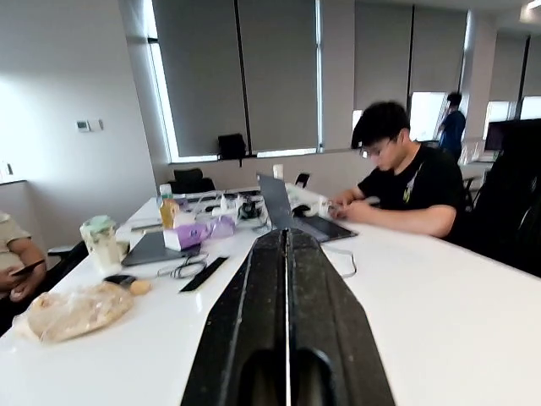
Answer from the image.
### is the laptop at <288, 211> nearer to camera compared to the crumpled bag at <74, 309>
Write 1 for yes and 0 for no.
0

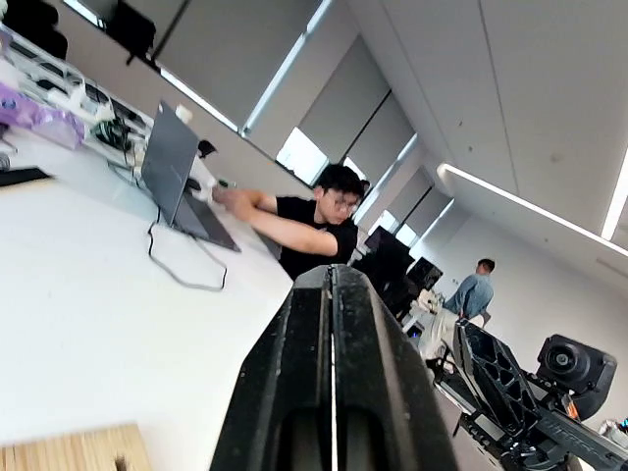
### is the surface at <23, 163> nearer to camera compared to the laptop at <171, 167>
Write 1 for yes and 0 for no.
1

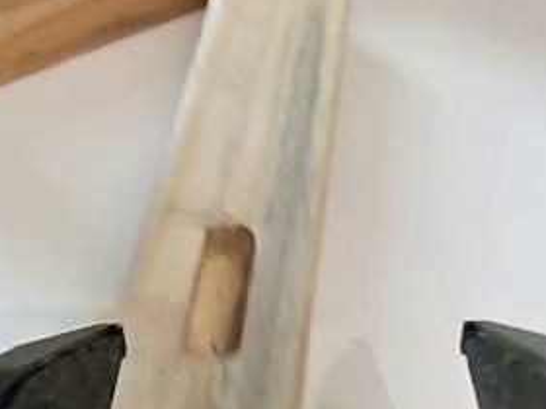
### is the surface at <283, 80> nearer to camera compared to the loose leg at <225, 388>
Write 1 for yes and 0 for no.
0

